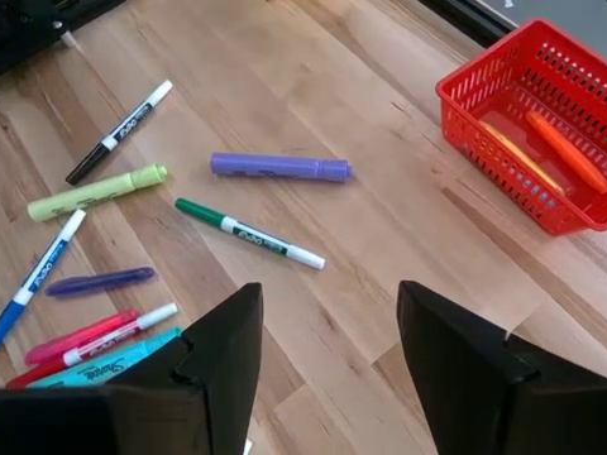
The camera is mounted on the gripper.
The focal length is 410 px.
**If a detector's box for the green-capped white marker seen at [252, 234] landed squarely on the lime highlighter seen at [96, 194], is the box displaced to the right or left of where it belongs?**
left

**To line the thick purple marker seen at [282, 166] up horizontally with the lime highlighter seen at [96, 194] in the image, which way should it not slide, left or right?**
right

